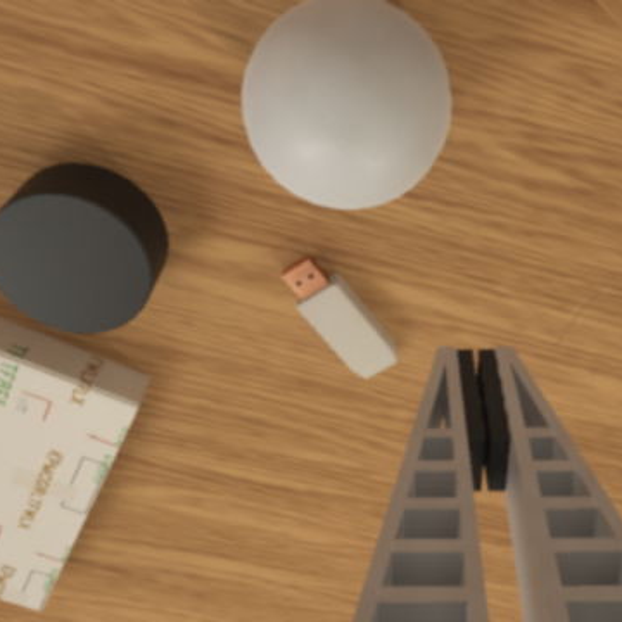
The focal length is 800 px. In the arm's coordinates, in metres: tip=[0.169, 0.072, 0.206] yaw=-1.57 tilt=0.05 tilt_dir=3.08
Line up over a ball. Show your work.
Ball: pixel (346, 102)
Spot straight below the gripper: (440, 94)
Gap right in the image ≈ -0.023 m
Gap up in the image ≈ 0.003 m
Image right, in the arm's axes = (cos(yaw), sin(yaw)) = (cos(-1.57), sin(-1.57)) = (0.001, -1.000)
Image up, in the arm's axes = (-sin(yaw), cos(yaw)) = (1.000, 0.001)
Move = gap right × image right + gap up × image up = -0.023 × (0.001, -1.000) + 0.003 × (1.000, 0.001) = (0.003, 0.023) m
Target = tip + move = (0.169, 0.072) + (0.003, 0.023) = (0.172, 0.095) m
Length of the move = √(0.003² + 0.023²) = 0.023 m
Lined up before the move (within 0.02 m)? 0.023 ≥ 0.02, so no
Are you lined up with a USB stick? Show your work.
USB stick: pixel (341, 317)
Spot straight below the gripper: (440, 94)
Gap right in the image ≈ -0.031 m
Gap up in the image ≈ -0.091 m
Image right, in the arm's axes = (cos(yaw), sin(yaw)) = (cos(-1.57), sin(-1.57)) = (0.001, -1.000)
Image up, in the arm's axes = (-sin(yaw), cos(yaw)) = (1.000, 0.001)
Move = gap right × image right + gap up × image up = -0.031 × (0.001, -1.000) + (-0.091) × (1.000, 0.001) = (-0.091, 0.031) m
Target = tip + move = (0.169, 0.072) + (-0.091, 0.031) = (0.078, 0.103) m
Length of the move = √((-0.091)² + 0.031²) = 0.096 m
Lined up (within 0.02 m)? 0.096 ≥ 0.02, so no
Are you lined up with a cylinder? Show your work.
Cylinder: pixel (78, 247)
Spot straight below the gripper: (440, 94)
Gap right in the image ≈ -0.111 m
Gap up in the image ≈ -0.055 m
Image right, in the arm's axes = (cos(yaw), sin(yaw)) = (cos(-1.57), sin(-1.57)) = (0.001, -1.000)
Image up, in the arm's axes = (-sin(yaw), cos(yaw)) = (1.000, 0.001)
Move = gap right × image right + gap up × image up = -0.111 × (0.001, -1.000) + (-0.055) × (1.000, 0.001) = (-0.055, 0.111) m
Target = tip + move = (0.169, 0.072) + (-0.055, 0.111) = (0.114, 0.183) m
Length of the move = √((-0.055)² + 0.111²) = 0.124 m
Lined up (within 0.02 m)? 0.124 ≥ 0.02, so no
